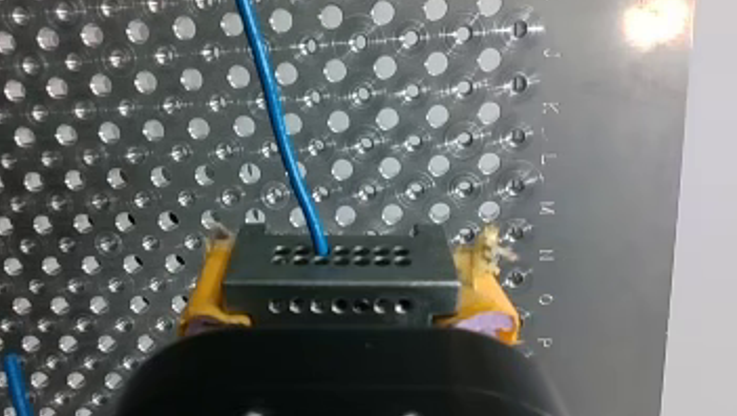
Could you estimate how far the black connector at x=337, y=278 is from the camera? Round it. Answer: 0.12 metres
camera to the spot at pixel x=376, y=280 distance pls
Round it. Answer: 0.12 metres
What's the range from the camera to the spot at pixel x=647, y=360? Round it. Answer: 0.27 metres
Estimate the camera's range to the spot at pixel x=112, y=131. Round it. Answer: 0.27 metres
